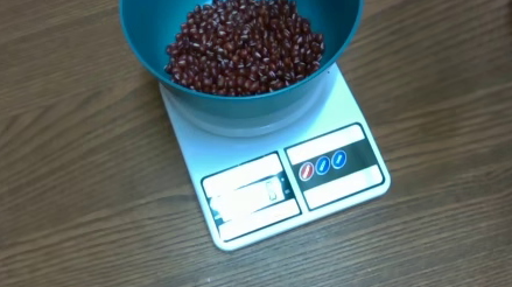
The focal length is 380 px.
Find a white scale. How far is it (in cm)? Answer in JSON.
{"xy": [276, 177], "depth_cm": 30.8}
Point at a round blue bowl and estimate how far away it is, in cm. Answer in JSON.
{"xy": [155, 6], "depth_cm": 29.6}
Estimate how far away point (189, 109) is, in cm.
29.4
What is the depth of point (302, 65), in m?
0.292
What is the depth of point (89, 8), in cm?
39.3
